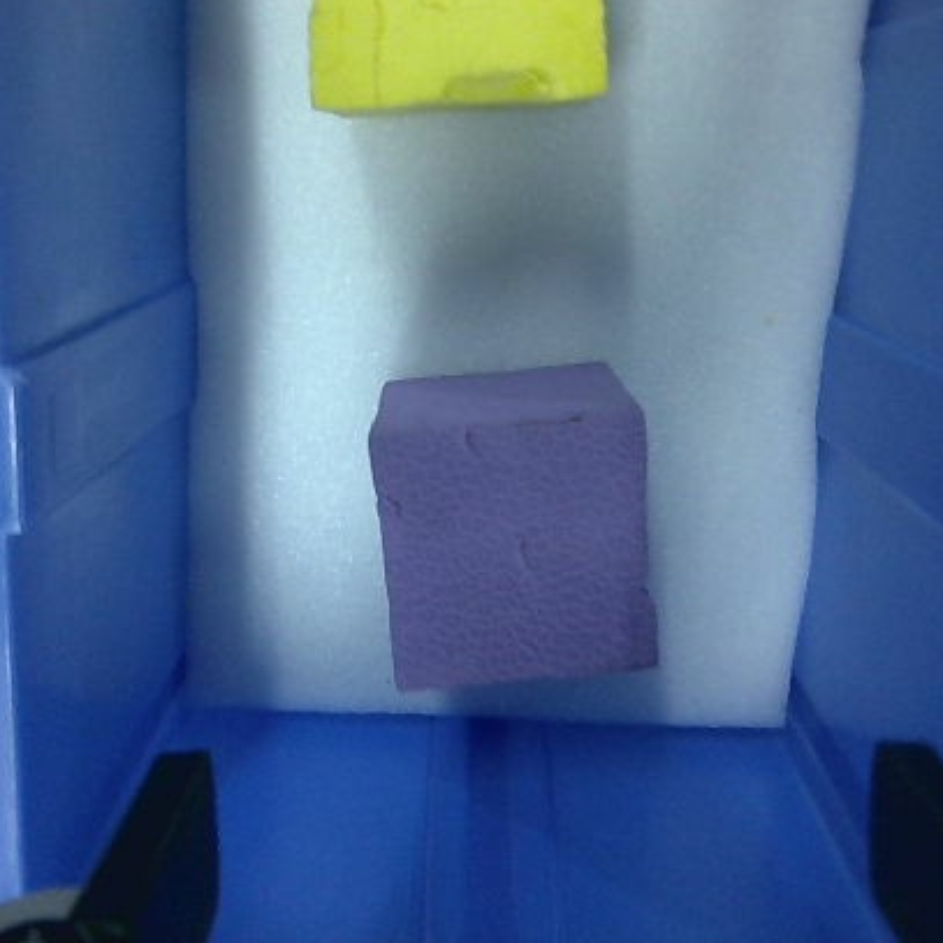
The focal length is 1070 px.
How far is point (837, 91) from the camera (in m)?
0.27
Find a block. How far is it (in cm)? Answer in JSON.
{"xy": [508, 478], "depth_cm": 23.2}
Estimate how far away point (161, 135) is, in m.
0.26
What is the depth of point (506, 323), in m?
0.28
